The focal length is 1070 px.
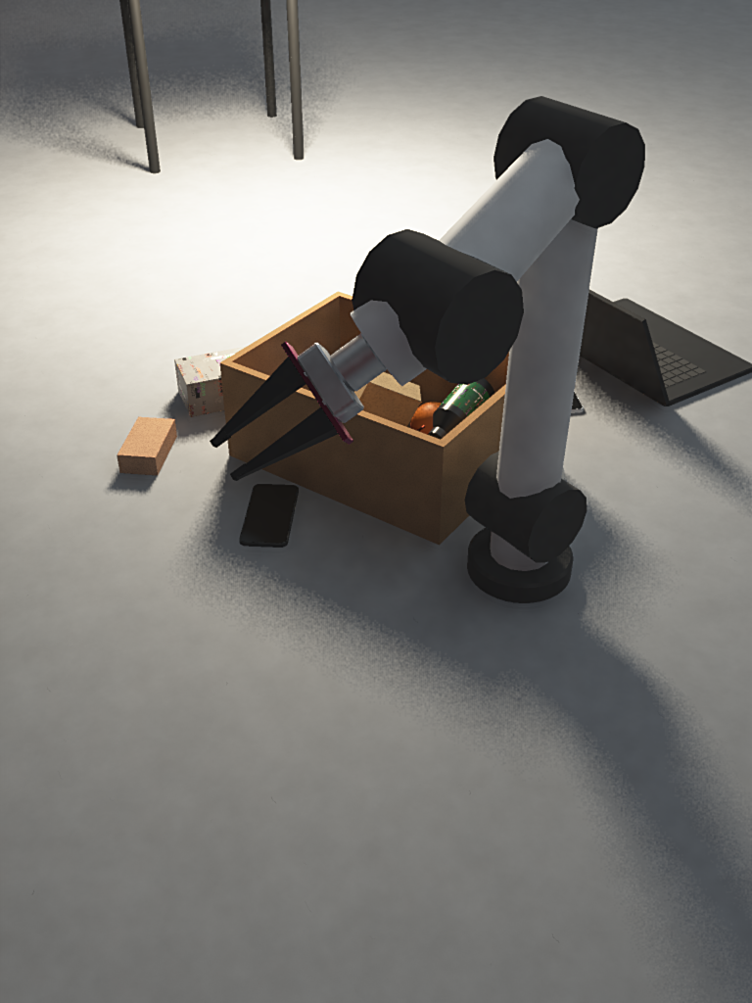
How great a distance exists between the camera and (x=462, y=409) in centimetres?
162.6

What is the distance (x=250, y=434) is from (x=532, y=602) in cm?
52.4

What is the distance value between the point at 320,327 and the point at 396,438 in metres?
0.389

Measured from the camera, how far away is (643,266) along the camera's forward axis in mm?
2292

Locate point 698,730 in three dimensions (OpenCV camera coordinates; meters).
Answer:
(0.381, 0.270, 1.258)

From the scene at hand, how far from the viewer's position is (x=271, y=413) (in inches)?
63.23

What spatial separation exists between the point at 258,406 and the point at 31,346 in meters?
1.140

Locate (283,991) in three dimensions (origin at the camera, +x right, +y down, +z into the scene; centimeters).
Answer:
(-8.7, 46.1, 100.3)

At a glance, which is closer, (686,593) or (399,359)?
(399,359)

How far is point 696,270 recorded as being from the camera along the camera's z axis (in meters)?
2.276

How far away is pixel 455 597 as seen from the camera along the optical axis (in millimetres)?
1444

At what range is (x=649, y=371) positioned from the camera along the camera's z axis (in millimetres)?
1785

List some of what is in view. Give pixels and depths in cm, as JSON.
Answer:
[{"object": "laptop", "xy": [635, 358], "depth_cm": 179.0}, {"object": "box", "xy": [390, 399], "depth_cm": 164.6}]

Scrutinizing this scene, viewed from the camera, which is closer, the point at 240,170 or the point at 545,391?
the point at 545,391

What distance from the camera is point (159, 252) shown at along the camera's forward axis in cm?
235.6

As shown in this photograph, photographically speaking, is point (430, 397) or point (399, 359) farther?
point (430, 397)

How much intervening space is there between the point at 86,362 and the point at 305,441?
1078 millimetres

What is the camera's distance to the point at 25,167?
109.64 inches
